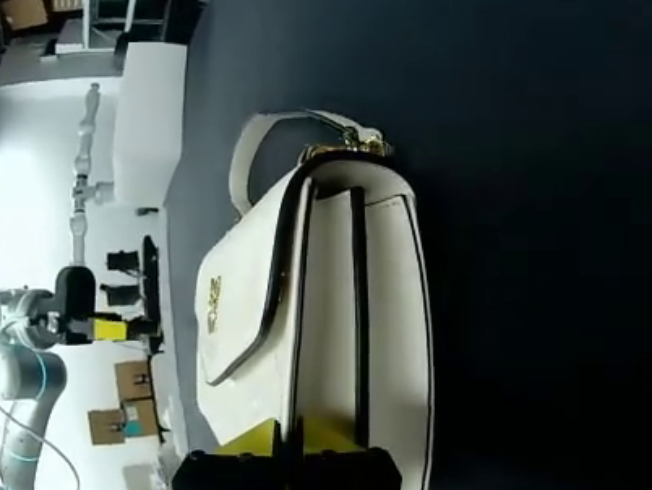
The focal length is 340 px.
What depth would a depth sensor at the camera report for the spot at pixel column 158, row 349?
[a] 1.07 m [b] 1.78 m
Answer: [b] 1.78 m
Give an estimate of the distance between the spot at pixel column 57, row 213 and the spot at pixel column 158, row 349.
[a] 0.64 m [b] 1.72 m [c] 2.82 m [d] 1.04 m
Answer: [b] 1.72 m
Identify the one closer to the camera: the spot at pixel column 102, row 427 or the spot at pixel column 292, row 189.
[a] the spot at pixel column 292, row 189 [b] the spot at pixel column 102, row 427
Answer: [a] the spot at pixel column 292, row 189
Which one is closer to the lens, the spot at pixel column 47, row 182 or the spot at pixel column 284, row 158, in this image?
[a] the spot at pixel column 284, row 158 [b] the spot at pixel column 47, row 182
Answer: [a] the spot at pixel column 284, row 158
how far away is the spot at pixel column 57, row 213 from the camera in this shot
[a] 3.92 m [b] 2.32 m
Answer: [b] 2.32 m
What distance separates the spot at pixel column 102, row 427 from the spot at pixel column 489, row 78?
[a] 1.33 m [b] 2.86 m
Answer: [b] 2.86 m
Is the spot at pixel column 489, row 78 out past 0.058 m from the camera?
[a] Yes [b] No
Answer: [a] Yes
Could you tell me how far apart the spot at pixel column 284, row 158 and the spot at pixel column 47, row 182 really are?
[a] 0.71 m [b] 3.22 m [c] 1.52 m
Answer: [b] 3.22 m
